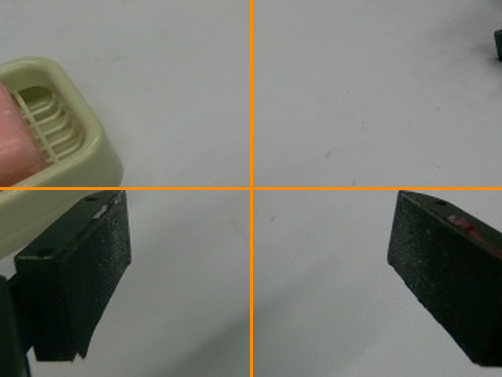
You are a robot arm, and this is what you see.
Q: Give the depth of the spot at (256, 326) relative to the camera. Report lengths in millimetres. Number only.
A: 147
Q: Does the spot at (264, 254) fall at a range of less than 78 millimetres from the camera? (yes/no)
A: No
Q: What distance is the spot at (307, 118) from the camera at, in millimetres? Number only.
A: 212
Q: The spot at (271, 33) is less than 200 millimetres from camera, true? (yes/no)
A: No
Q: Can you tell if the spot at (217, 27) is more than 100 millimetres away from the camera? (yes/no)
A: Yes
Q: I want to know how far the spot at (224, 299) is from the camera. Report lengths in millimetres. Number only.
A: 151
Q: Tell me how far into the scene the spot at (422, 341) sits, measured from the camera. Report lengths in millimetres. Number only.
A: 151
